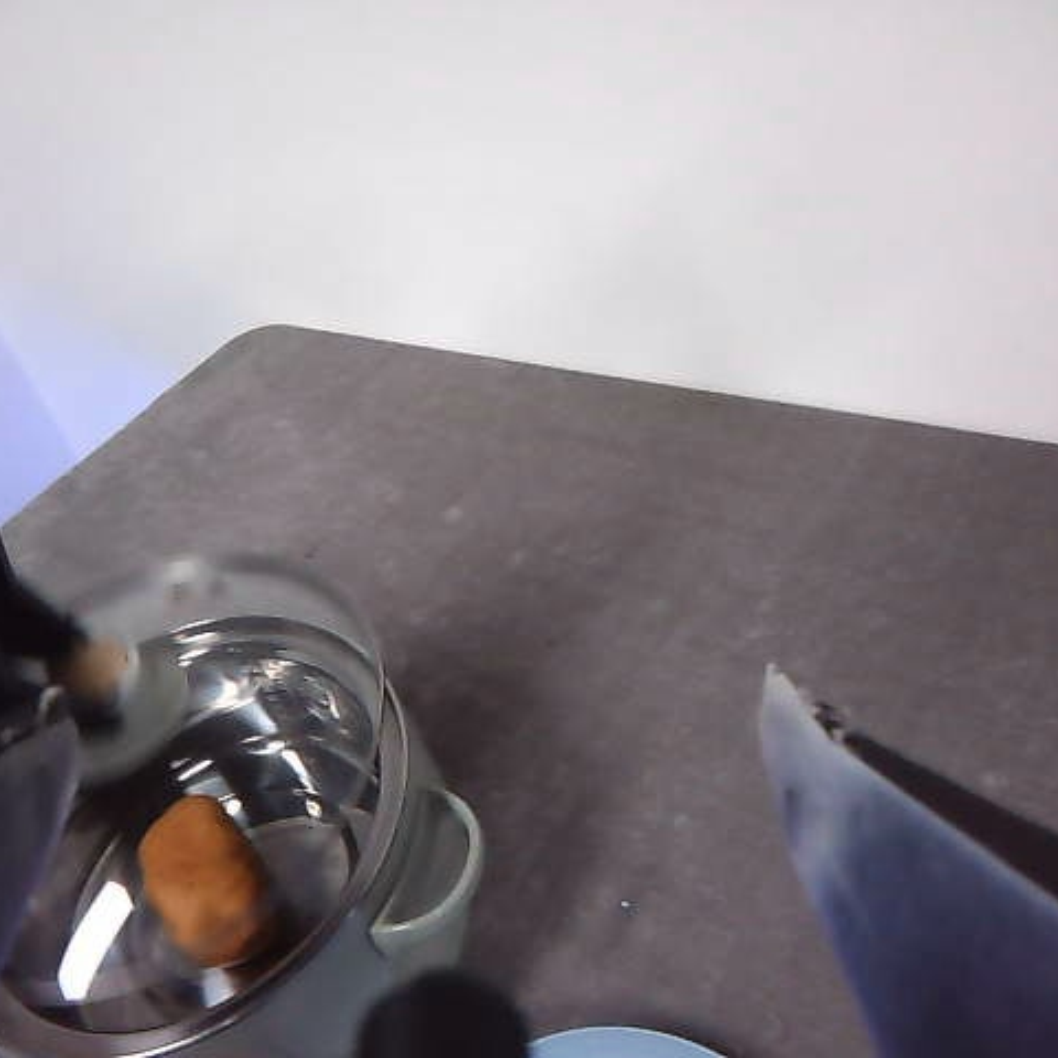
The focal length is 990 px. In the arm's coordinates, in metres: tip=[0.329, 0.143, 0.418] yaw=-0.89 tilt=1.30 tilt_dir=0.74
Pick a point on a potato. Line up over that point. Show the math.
Potato: pixel (201, 880)
Spot straight below the gripper: (505, 989)
Error right in the picture ~ -0.165 m
Error up in the picture ~ 0.180 m
Picture right, in the arm's axes = (cos(yaw), sin(yaw)) = (cos(-0.89), sin(-0.89)) = (0.629, -0.777)
Picture up, in the arm's axes = (-sin(yaw), cos(yaw)) = (0.777, 0.629)
Move = error right * picture right + error up * picture up = -0.165 * (0.629, -0.777) + 0.180 * (0.777, 0.629) = (0.036, 0.241) m
New position = tip + move = (0.329, 0.143) + (0.036, 0.241) = (0.365, 0.384) m
Length of the move = sqrt(0.036**2 + 0.241**2) = 0.244 m
Lined up already (within 0.02 m)? 0.244 >= 0.02, so no
